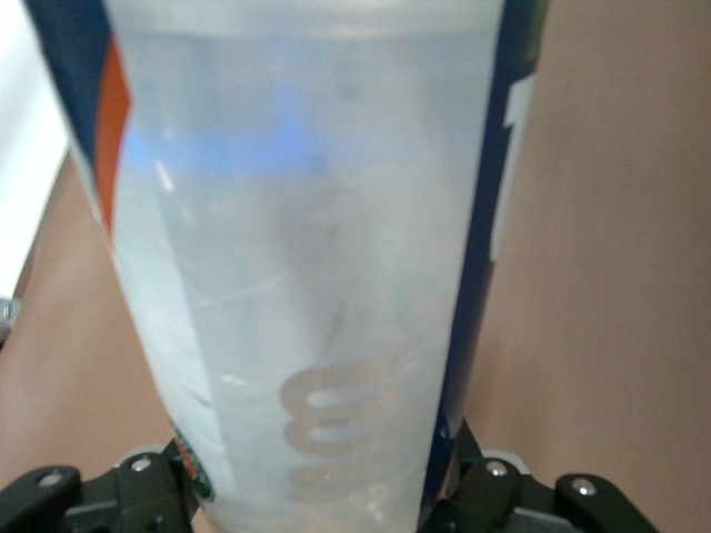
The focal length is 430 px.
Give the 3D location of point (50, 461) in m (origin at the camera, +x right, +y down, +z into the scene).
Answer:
(-0.243, 0.150, 0.337)

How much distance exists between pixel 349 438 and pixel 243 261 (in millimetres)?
42

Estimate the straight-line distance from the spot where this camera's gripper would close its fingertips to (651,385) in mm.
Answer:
189

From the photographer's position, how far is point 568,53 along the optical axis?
307 mm

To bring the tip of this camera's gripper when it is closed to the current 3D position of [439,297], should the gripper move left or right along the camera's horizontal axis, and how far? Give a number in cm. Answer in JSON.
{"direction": "right", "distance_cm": 3.1}

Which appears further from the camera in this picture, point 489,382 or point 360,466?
point 489,382

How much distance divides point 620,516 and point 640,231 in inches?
8.74

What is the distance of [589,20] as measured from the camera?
1.017ft

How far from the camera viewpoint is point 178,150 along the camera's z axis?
62 mm

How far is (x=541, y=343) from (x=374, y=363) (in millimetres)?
211

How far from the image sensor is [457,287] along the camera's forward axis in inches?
4.57

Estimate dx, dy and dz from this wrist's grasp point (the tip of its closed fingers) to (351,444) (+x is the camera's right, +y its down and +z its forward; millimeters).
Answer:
(9, -28, -79)

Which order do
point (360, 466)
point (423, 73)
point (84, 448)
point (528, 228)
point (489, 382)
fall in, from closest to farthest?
1. point (423, 73)
2. point (360, 466)
3. point (489, 382)
4. point (528, 228)
5. point (84, 448)

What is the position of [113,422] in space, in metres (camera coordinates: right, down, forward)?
(-0.192, 0.119, 0.334)

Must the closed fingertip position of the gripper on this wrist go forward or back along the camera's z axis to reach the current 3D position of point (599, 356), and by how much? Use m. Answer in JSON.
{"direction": "forward", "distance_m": 0.086}

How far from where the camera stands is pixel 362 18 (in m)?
0.058

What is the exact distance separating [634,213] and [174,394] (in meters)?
0.283

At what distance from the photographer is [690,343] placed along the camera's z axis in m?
0.240

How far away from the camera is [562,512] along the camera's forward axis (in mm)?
99

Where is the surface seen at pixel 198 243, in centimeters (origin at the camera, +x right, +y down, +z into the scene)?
(-2.5, -0.4, 6.7)

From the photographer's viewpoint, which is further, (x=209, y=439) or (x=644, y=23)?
(x=644, y=23)

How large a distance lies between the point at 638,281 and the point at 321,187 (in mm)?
259

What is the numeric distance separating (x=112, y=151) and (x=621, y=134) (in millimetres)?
311

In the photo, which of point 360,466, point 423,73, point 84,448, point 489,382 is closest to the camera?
point 423,73

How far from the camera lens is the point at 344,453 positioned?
8.6cm

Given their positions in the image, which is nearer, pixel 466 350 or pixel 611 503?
pixel 611 503

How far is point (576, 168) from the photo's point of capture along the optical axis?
283 mm
